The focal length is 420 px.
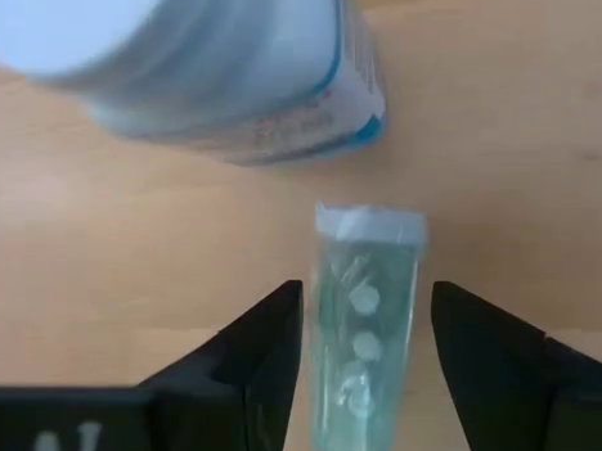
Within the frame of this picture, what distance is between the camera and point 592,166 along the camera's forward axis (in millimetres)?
97

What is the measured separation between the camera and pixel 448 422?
112mm

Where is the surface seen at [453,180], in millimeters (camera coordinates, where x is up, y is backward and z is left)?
(12, -109, -41)

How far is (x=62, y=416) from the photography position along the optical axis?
3.7 centimetres

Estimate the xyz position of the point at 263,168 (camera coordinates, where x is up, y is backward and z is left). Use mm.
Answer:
(17, -129, 11)

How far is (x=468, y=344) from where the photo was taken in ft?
0.280

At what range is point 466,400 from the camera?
89 mm

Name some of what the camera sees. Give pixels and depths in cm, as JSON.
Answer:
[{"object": "pale green bottle", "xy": [364, 314], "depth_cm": 11.0}]

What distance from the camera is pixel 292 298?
88mm

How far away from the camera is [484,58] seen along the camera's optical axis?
0.346 feet

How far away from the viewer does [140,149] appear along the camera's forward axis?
0.145 metres

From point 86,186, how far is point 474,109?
0.435 ft

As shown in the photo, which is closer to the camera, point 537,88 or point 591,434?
point 591,434

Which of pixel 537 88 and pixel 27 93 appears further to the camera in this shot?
pixel 27 93

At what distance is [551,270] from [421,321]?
3.6 centimetres

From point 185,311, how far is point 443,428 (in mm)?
87

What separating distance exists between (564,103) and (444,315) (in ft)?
0.202

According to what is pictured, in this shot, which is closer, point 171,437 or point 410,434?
point 171,437
